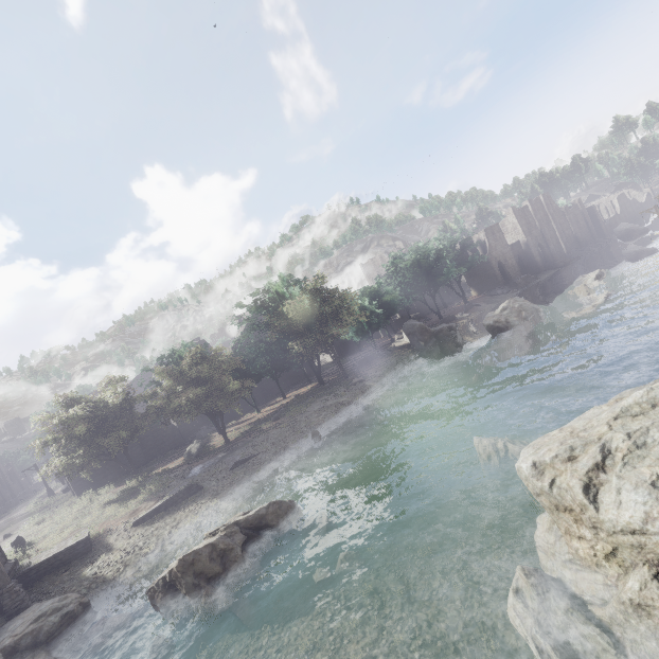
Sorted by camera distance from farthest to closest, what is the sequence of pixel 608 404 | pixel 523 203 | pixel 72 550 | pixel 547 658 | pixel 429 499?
pixel 523 203 > pixel 72 550 > pixel 429 499 > pixel 608 404 > pixel 547 658

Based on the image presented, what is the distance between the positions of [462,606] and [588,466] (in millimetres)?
5096

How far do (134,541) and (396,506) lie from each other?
14.0 m

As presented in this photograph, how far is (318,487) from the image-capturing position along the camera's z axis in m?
18.2

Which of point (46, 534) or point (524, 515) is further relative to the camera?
point (46, 534)

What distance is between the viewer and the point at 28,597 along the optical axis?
594 inches

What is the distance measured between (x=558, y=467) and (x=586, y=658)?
326 cm

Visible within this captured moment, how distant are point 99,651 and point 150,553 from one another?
4474 mm

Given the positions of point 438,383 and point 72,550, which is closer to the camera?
point 72,550

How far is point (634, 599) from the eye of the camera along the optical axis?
5.87m

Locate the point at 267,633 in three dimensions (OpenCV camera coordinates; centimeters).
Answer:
(-189, 928, 1031)

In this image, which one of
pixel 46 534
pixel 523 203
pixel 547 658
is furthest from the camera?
pixel 523 203

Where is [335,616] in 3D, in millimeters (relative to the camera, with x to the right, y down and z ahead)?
(169, 8369, 9843)

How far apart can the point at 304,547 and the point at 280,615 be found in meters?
3.15

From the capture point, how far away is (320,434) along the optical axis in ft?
78.6

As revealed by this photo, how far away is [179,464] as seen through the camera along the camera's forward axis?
1068 inches

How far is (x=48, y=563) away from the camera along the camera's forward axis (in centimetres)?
1704

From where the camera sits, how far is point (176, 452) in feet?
107

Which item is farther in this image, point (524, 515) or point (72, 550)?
point (72, 550)

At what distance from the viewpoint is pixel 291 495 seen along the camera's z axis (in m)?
18.3

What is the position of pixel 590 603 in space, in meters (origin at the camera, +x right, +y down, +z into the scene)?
(5.28, 5.55, 6.81)

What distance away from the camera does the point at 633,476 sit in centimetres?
648

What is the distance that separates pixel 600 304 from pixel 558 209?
148 feet
